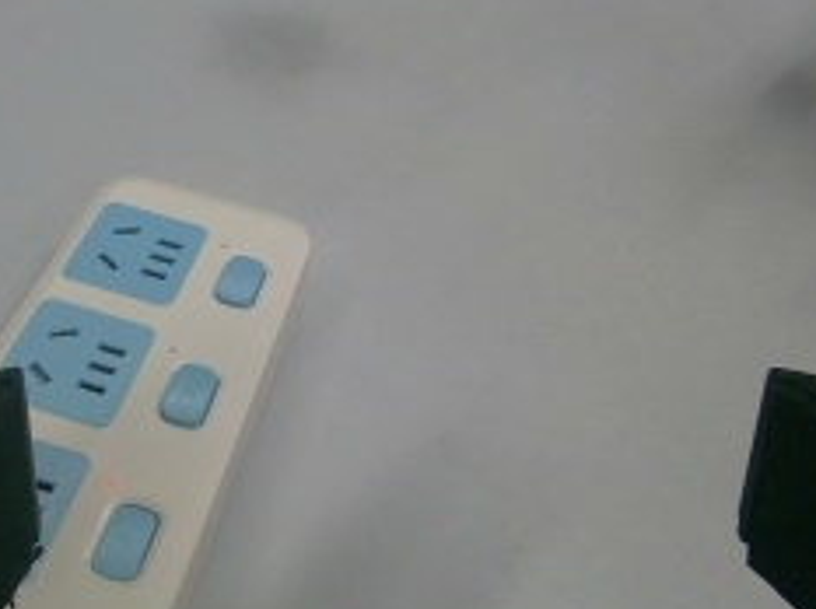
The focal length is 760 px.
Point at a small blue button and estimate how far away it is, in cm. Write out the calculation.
Pixel: (131, 530)
Endpoints: (112, 580), (137, 507)
Apparent size = √((137 − 112)² + (580 − 507)²) = 77 px
True size ≈ 1.7 cm
Depth = focal length × true size / apparent size = 760 × 1.7 / 77 = 16.8 cm
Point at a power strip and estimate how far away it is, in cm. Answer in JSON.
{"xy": [145, 330], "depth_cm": 21.2}
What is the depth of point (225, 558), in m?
0.208
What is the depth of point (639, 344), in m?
0.271
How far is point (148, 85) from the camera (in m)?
0.320
